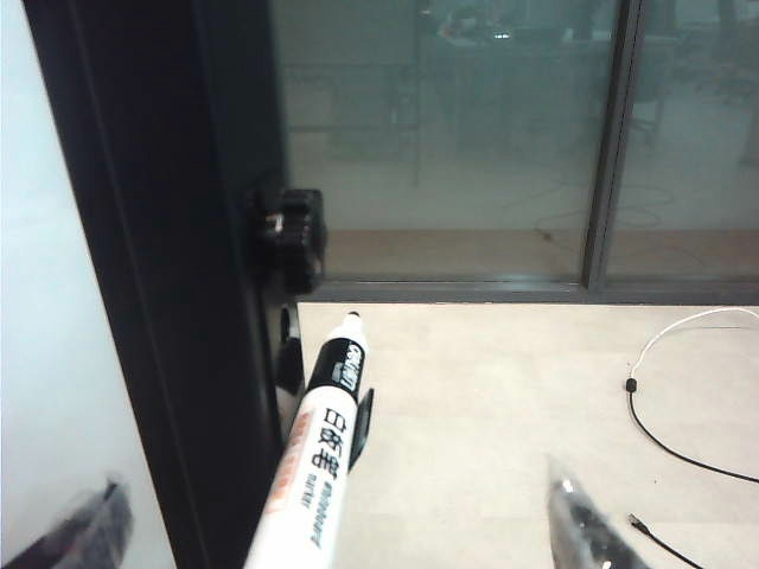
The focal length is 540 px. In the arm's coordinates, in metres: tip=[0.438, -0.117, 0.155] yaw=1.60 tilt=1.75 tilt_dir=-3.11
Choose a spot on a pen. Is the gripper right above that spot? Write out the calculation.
Pen: pixel (314, 464)
Spot straight below the gripper: (338, 537)
Offset right in the picture ≈ -0.008 m
Offset up in the picture ≈ 0.017 m
Picture right, in the arm's axes = (cos(yaw), sin(yaw)) = (cos(1.60), sin(1.60)) = (-0.029, 1.000)
Picture up, in the arm's axes = (-sin(yaw), cos(yaw)) = (-1.000, -0.029)
Move = offset right × picture right + offset up × picture up = -0.008 × (-0.029, 1.000) + 0.017 × (-1.000, -0.029) = (-0.017, -0.008) m
Target = tip + move = (0.438, -0.117) + (-0.017, -0.008) = (0.421, -0.125) m
Length of the move = √((-0.017)² + (-0.008)²) = 0.019 m
Lined up (within 0.02 m)? 0.019 < 0.02, so yes
